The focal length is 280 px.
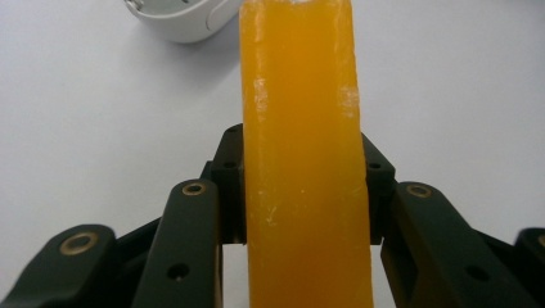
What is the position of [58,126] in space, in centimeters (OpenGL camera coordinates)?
(-16.2, 2.1, -21.0)

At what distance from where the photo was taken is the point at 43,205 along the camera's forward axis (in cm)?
19.4

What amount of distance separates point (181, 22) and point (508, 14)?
0.266 metres

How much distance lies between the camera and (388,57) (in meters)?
0.225

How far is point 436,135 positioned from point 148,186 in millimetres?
215

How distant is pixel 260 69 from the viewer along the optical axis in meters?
0.078

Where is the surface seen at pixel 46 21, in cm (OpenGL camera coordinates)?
(-19.2, 11.3, -23.5)

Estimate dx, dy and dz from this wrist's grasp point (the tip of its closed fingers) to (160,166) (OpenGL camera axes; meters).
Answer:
(-0.092, -0.007, -0.090)

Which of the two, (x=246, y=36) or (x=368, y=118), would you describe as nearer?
(x=246, y=36)

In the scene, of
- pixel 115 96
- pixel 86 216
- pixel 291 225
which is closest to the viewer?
pixel 291 225

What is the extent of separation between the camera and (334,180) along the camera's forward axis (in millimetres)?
76

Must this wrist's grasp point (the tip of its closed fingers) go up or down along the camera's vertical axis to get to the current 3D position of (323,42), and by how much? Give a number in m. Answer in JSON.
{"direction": "up", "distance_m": 0.034}

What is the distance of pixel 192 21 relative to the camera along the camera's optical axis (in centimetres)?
17.8

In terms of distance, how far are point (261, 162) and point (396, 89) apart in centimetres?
18.1

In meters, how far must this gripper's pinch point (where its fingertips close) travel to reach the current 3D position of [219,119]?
0.116

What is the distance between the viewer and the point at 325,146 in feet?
0.251

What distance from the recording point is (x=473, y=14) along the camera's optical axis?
0.771ft

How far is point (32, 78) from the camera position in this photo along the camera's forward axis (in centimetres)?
22.1

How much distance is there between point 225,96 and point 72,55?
13.2 cm

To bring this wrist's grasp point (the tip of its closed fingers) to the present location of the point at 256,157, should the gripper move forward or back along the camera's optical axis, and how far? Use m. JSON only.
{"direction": "back", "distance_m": 0.035}

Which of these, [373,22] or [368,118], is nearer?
[368,118]

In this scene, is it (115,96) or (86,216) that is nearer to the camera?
(86,216)

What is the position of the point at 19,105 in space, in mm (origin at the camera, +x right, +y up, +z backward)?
(-195, 38, -214)

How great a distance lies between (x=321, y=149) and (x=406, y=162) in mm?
153

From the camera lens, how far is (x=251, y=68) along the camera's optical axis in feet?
0.259

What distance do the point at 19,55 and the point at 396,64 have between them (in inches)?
12.03

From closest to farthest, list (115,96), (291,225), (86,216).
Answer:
(291,225) < (86,216) < (115,96)
